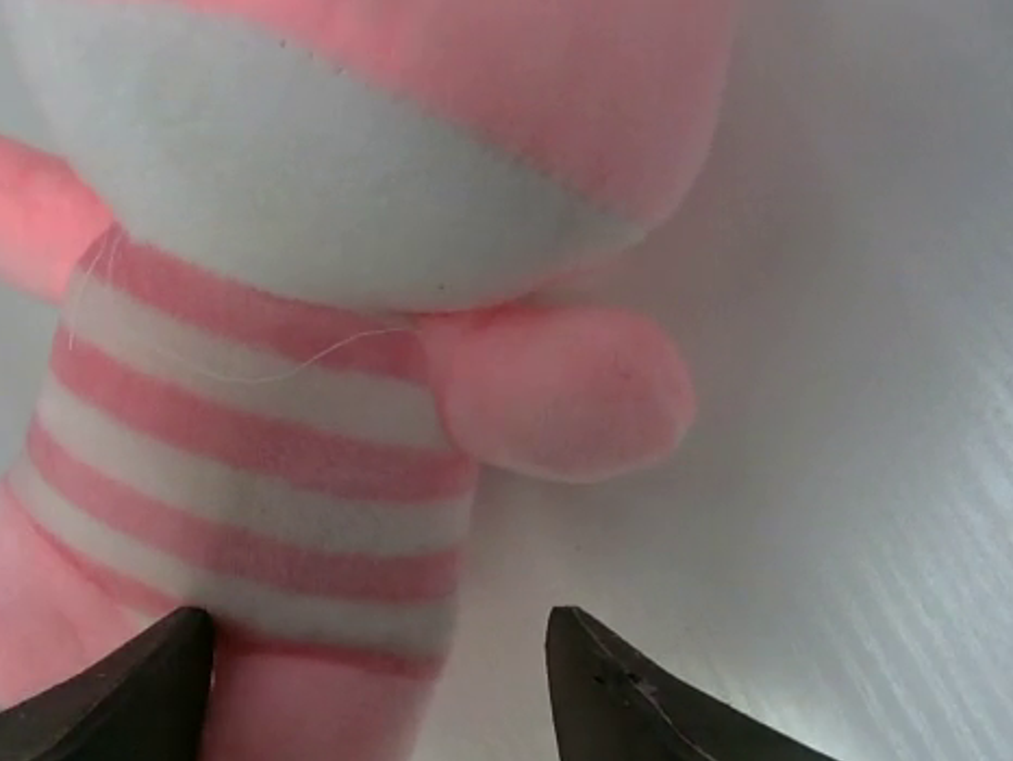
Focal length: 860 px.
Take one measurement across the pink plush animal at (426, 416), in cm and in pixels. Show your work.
Actual size ~ 11.1 cm
Endpoints: (35, 416), (690, 416)
Apparent size = 690 - 35 = 655 px
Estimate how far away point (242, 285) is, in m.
0.136
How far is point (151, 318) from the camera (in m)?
0.139
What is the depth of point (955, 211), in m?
0.130
